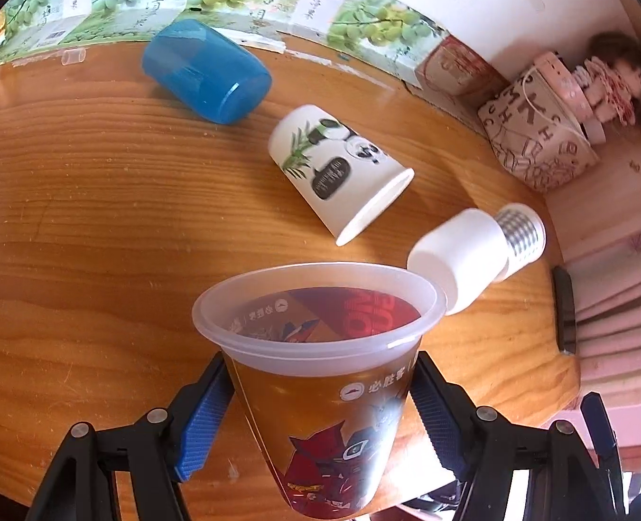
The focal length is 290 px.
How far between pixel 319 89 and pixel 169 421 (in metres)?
0.316

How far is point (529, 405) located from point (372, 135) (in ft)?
1.218

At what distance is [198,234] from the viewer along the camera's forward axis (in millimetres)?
178

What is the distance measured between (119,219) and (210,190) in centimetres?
6.8

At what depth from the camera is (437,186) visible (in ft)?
0.981

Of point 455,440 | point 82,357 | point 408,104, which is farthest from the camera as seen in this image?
point 408,104

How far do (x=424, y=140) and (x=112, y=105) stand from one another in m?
0.341

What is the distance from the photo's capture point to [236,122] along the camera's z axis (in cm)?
22.1

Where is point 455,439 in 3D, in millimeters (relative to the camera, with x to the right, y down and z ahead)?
(38, 50, 65)

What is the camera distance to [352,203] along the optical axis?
17.7cm

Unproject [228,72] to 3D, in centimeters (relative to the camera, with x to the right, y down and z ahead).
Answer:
(-6.5, -13.6, 17.1)

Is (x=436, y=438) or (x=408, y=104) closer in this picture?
(x=436, y=438)

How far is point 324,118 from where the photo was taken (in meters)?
0.193

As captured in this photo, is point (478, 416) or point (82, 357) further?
point (82, 357)

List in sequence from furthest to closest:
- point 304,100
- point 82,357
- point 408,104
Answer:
1. point 408,104
2. point 304,100
3. point 82,357

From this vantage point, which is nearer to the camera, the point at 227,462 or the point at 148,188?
the point at 227,462

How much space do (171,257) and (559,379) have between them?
1.701 ft

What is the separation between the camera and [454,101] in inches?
16.38

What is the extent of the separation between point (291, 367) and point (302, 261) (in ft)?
0.442

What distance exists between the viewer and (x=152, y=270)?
0.158 m

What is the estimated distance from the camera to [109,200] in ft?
0.521

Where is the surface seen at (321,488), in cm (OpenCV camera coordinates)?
(0.0, 8.1, 8.1)

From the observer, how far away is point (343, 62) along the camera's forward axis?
1.056 ft
